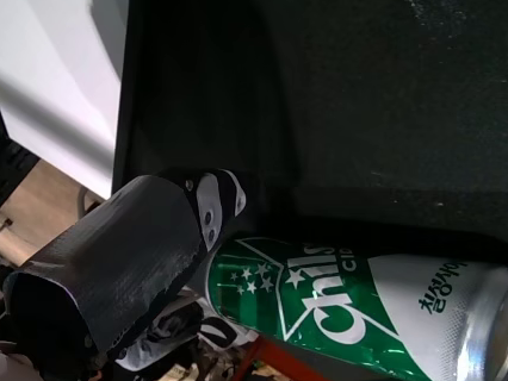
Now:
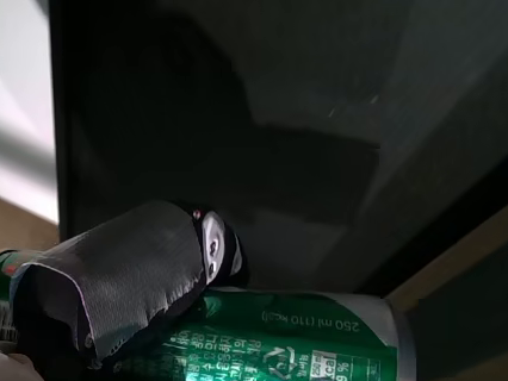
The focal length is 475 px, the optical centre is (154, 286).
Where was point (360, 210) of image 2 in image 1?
hidden
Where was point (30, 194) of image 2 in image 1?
[85, 173]
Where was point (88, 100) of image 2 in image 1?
[153, 122]
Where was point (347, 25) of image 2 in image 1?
[428, 139]
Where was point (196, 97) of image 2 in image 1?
[261, 149]
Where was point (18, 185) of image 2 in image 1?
[74, 164]
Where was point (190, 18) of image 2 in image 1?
[267, 88]
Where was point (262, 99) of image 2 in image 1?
[328, 170]
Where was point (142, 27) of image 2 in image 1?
[217, 81]
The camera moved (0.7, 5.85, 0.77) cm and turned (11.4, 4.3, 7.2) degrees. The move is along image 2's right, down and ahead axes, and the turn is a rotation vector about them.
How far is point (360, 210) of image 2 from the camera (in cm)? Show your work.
Match in image 1: hidden, so can't triangulate
Depth by eye ≈ 20.4 cm
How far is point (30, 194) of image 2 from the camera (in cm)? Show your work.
Match in image 1: (85, 173)
Lens distortion: small
Corrected for the turn = (85, 173) rotated by (-11.4, -4.3, -7.2) degrees = (43, 280)
Parallax in y = 280 - 194 = 86 px
Pixels from centre = 280 - 286 = -6 px
Depth = (focal length * move down - pixels from centre * move ahead) / parallax = (475 * 5.85 - (-6) * 0.77) / 86 = (2778.75 - (-4.62)) / 86 = 2783.37 / 86 = 32.4 cm
